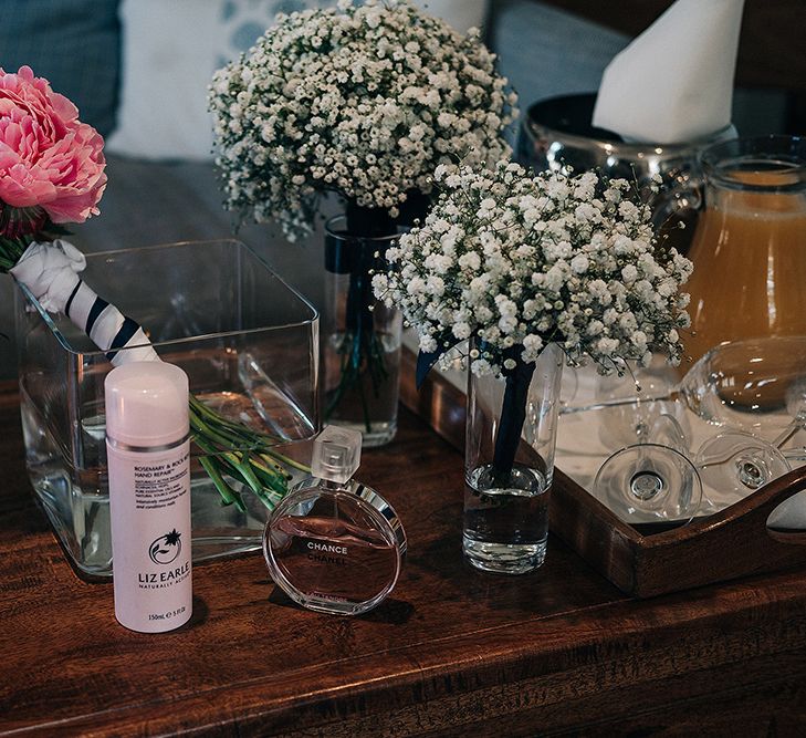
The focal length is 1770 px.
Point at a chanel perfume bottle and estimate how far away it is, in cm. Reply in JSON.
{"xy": [334, 534], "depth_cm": 113.4}
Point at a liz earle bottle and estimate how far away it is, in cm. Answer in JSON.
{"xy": [149, 494], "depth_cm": 106.8}
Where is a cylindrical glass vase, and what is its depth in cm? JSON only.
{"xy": [511, 464], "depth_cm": 116.3}
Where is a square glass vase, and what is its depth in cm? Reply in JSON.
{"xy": [218, 363], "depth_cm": 129.3}
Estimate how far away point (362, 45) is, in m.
1.271
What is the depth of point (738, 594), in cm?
116.7
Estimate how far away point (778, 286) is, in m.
1.324
